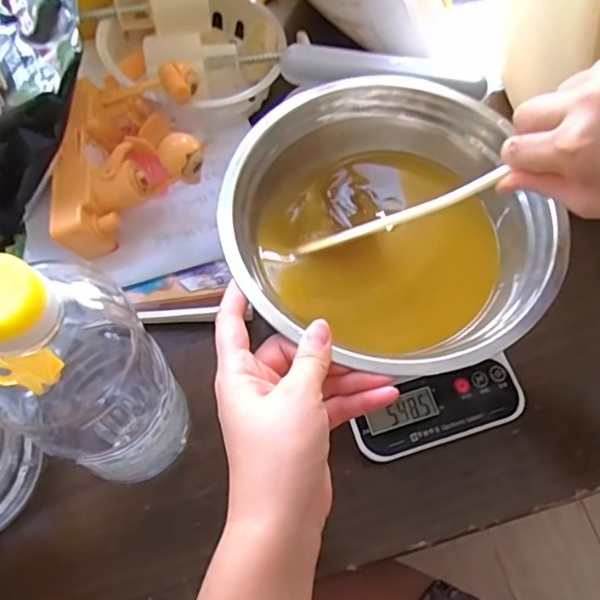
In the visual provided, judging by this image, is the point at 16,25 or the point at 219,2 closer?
the point at 16,25

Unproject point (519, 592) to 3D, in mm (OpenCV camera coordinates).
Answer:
(299, 399, 768)

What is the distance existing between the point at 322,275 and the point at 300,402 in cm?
14.2

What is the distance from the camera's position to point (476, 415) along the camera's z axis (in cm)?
42.5

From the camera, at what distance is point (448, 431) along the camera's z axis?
0.42m

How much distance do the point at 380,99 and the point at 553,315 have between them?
0.744 ft

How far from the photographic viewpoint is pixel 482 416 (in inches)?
16.72

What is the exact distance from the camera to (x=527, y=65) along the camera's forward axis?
509 millimetres

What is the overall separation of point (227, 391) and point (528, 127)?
0.23 m

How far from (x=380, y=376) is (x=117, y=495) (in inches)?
8.65

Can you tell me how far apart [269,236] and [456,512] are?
247 mm

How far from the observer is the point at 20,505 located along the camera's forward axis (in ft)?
1.33

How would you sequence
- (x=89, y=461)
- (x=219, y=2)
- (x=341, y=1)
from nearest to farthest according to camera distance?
(x=89, y=461) → (x=341, y=1) → (x=219, y=2)

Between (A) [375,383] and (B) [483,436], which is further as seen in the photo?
(B) [483,436]

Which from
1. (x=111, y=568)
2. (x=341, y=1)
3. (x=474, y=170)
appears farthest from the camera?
(x=341, y=1)

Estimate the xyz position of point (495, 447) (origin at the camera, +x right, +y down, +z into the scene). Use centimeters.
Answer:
(14.8, 11.2, 42.8)

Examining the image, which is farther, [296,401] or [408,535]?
[408,535]

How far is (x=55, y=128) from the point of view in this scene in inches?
15.90

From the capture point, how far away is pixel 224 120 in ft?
1.77

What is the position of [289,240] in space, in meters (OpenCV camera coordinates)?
(-0.008, -0.046, 0.436)

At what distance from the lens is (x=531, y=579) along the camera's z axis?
0.77 m

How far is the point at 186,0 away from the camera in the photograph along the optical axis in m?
0.51

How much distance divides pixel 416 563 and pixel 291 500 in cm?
60.0
